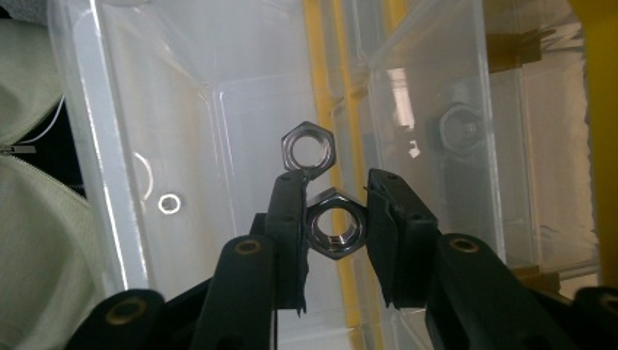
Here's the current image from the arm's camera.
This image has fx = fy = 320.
Relative to the camera, the surface at x=401, y=267 is deeper than the surface at x=474, y=301 by 24 millimetres.
Relative to the camera, the surface at x=223, y=174 is deeper than the surface at x=235, y=260 by 276 millimetres.
From the surface at x=201, y=177 to the surface at x=54, y=304 it is 241 millimetres.
Along the camera's viewing axis, the surface at x=59, y=83 is 357 millimetres out.
The camera's distance to the surface at x=201, y=177 comes out to 340 millimetres.
The surface at x=54, y=304 appears at a camera distance of 372 millimetres.
